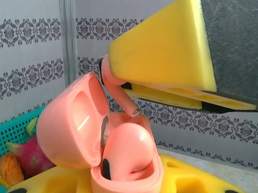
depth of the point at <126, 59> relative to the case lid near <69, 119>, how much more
3 cm
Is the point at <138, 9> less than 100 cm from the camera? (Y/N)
Y
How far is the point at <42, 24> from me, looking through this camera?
65 cm
